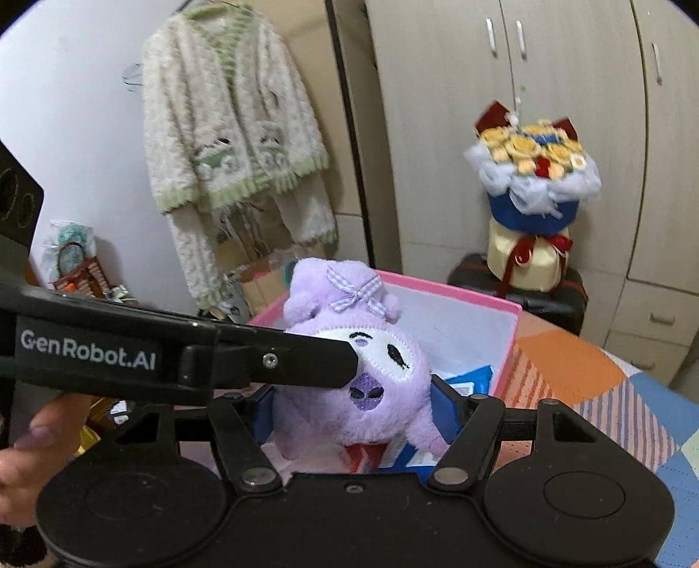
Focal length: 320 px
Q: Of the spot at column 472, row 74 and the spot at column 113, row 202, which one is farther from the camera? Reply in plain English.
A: The spot at column 113, row 202 is the more distant one.
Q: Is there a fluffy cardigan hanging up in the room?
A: Yes, a fluffy cardigan is hanging on the left side.
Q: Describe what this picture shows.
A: A hand-held gripper holds a purple plush toy over a pink-rimmed box in a room with a bed, pale cabinets, a hanging cardigan and a bouquet.
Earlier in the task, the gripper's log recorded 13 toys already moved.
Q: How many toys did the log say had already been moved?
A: The log said 13 toys had already been moved.
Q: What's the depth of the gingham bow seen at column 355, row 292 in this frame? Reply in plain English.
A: 0.145 m.
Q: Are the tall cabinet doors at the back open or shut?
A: The tall cabinet doors are shut.
